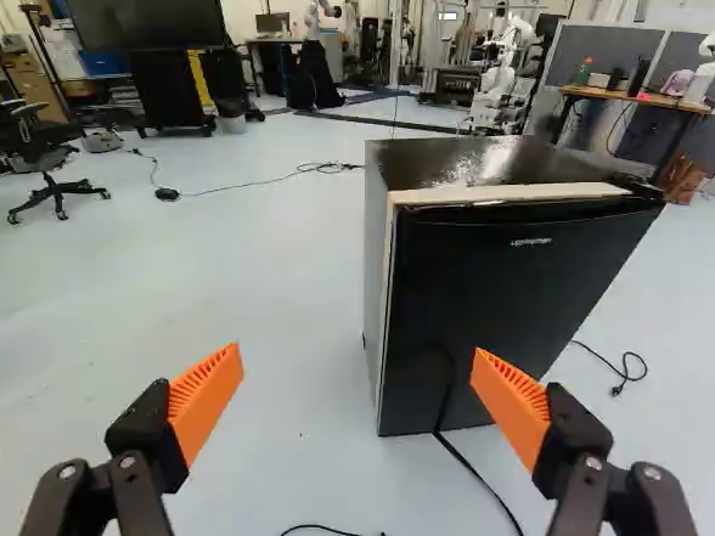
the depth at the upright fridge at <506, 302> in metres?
0.58 m.
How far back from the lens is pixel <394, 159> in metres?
0.64 m.
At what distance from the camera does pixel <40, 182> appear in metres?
2.65 m.
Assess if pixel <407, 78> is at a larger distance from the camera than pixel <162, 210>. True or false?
True.
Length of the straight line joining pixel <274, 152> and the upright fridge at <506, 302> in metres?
3.36 m.
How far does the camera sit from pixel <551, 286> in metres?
0.57 m.
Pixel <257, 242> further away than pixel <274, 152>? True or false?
False.
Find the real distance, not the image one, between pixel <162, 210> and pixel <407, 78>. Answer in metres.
6.46 m.
